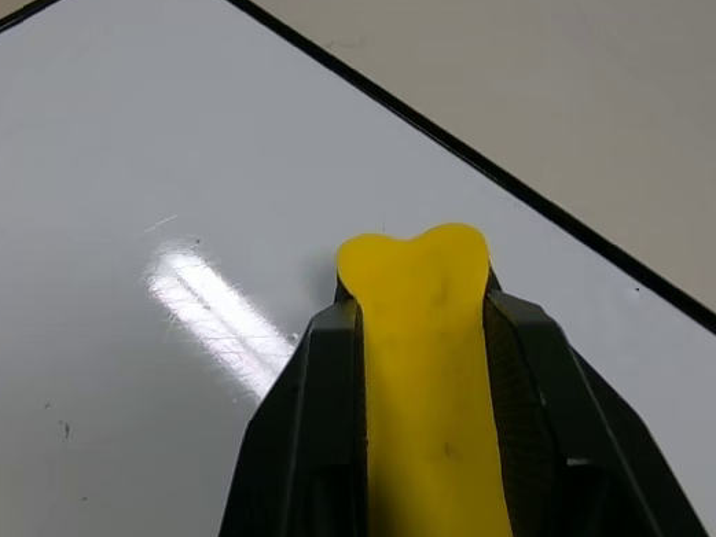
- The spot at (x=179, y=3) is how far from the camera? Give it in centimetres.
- 16.3 cm
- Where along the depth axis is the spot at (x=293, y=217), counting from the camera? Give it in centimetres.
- 13.9 cm
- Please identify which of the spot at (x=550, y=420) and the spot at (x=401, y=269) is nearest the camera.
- The spot at (x=550, y=420)
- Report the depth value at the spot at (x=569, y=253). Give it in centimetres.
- 12.7 cm
